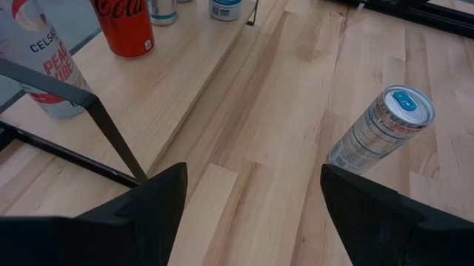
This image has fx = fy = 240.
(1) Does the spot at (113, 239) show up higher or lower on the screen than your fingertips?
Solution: lower
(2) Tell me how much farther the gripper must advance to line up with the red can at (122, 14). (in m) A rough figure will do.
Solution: 0.23 meters
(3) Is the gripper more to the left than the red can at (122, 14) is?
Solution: no
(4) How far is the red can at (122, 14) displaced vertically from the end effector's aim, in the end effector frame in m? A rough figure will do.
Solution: 0.10 meters up
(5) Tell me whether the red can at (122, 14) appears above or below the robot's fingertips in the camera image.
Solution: above
